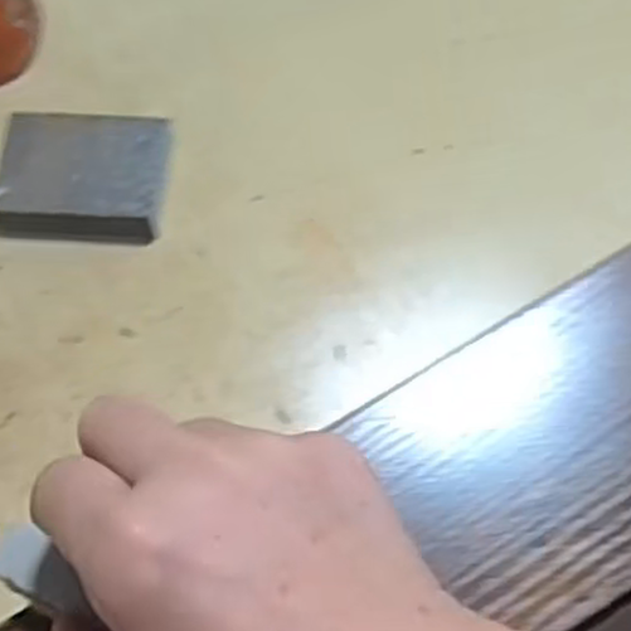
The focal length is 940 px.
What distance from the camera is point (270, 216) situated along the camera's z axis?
0.559 meters

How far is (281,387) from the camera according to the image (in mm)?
513

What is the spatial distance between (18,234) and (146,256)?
8.1 centimetres

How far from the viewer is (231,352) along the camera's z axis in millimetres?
520

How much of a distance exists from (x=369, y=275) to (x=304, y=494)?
34.1 cm

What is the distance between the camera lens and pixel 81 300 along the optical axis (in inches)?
21.03

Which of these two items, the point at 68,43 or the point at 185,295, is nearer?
the point at 185,295

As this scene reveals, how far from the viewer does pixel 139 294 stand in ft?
1.754

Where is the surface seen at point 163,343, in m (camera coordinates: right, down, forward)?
(-0.085, 0.016, 0.521)

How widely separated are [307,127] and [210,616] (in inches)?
16.83

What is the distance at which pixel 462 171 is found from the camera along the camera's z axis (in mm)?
572

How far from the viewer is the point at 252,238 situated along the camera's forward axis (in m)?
0.551

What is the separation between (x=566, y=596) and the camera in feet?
0.880

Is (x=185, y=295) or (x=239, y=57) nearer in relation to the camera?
(x=185, y=295)

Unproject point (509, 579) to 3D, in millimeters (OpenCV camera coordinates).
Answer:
(56, 76, 270)

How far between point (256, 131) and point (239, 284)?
103mm

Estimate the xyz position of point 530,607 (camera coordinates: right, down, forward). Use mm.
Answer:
(61, 84, 268)

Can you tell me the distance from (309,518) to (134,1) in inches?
19.50

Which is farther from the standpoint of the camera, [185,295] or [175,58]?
[175,58]

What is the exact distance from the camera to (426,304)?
54.2 cm

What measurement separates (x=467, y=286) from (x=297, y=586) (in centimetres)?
36.4
